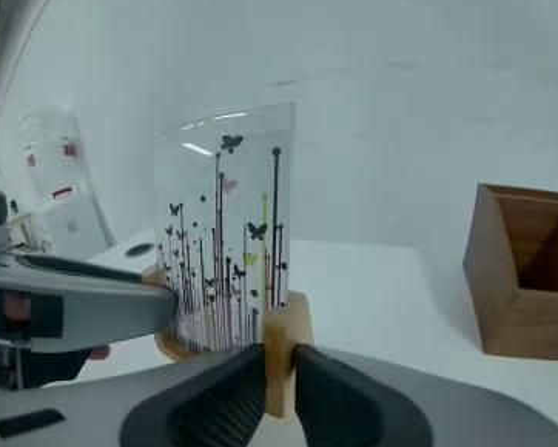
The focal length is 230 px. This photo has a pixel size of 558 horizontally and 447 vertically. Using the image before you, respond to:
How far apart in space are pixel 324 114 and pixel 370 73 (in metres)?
0.14

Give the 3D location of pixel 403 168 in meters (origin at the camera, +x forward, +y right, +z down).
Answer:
(0.472, 0.273, -0.122)

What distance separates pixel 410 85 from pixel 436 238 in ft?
1.14

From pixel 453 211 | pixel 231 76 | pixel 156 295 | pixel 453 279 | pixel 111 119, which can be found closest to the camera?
pixel 156 295

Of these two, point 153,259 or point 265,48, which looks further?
point 265,48

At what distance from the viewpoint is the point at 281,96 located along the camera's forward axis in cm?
51.8

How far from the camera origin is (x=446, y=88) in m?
0.37

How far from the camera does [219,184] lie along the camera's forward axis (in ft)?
0.35

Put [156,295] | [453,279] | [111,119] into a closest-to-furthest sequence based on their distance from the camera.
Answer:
[156,295] → [453,279] → [111,119]

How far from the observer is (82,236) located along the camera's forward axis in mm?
1006

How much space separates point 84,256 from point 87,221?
18.8 cm

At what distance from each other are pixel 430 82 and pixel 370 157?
0.675 feet

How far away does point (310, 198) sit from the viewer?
587mm

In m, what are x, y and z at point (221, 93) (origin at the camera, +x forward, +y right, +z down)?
(0.574, -0.156, -0.352)

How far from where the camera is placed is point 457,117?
0.39 m

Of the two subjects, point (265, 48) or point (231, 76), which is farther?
point (231, 76)

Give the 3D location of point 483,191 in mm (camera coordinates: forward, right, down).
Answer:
(220, 239, -38)

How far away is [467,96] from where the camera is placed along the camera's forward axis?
1.185 ft

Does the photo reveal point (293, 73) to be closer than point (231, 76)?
Yes

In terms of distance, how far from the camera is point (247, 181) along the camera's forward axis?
104mm

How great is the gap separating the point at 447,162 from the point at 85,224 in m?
1.50

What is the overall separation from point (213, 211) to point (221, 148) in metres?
0.03

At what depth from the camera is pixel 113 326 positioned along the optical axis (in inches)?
3.57
